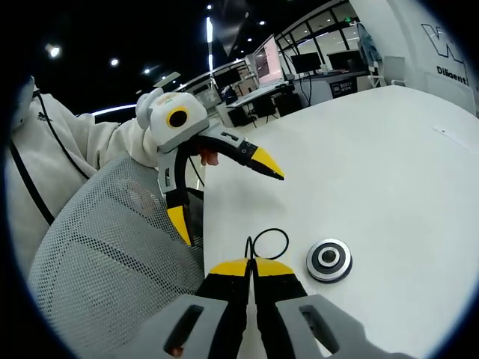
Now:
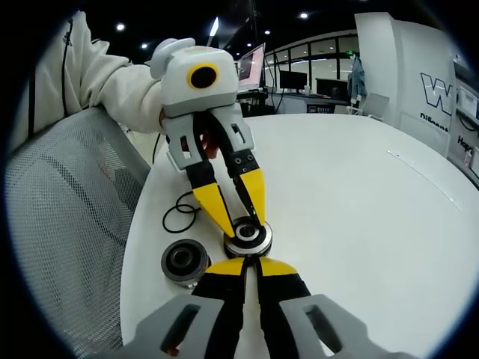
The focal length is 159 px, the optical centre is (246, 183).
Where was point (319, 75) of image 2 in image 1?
[328, 51]
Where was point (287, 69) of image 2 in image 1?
[295, 53]
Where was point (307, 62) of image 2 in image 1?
[312, 40]
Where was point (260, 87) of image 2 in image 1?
[286, 81]
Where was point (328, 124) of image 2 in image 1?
[367, 106]
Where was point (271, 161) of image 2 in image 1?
[337, 172]
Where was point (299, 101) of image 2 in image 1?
[320, 82]
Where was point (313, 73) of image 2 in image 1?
[322, 50]
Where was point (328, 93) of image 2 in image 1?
[345, 67]
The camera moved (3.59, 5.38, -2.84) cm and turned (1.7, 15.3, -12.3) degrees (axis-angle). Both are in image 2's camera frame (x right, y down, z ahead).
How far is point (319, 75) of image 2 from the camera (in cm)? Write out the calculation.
In image 1: (328, 51)
Lens distortion: too large to triangulate
Depth ≈ 290.4 cm
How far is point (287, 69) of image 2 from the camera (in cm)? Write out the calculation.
In image 1: (295, 53)
Lens distortion: too large to triangulate
Depth ≈ 367.0 cm
